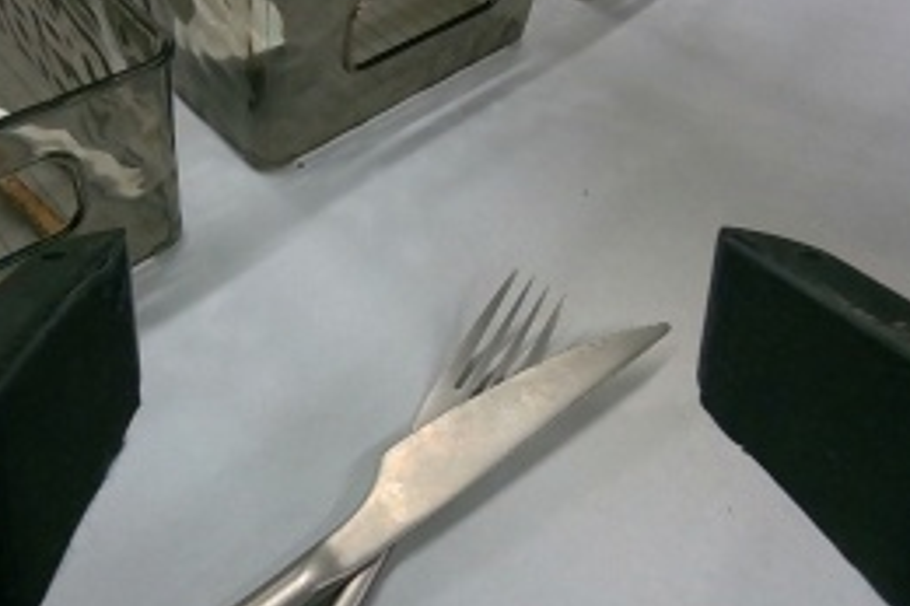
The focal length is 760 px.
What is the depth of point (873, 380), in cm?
7.1
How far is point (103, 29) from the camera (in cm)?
22.5
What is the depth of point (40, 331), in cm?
7.2
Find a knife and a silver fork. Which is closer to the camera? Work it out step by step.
Knife: at (435, 464), depth ≈ 20.0 cm
Silver fork: at (481, 366), depth ≈ 23.0 cm
Compare the depths: 20.0 < 23.0
Closer to the camera: knife
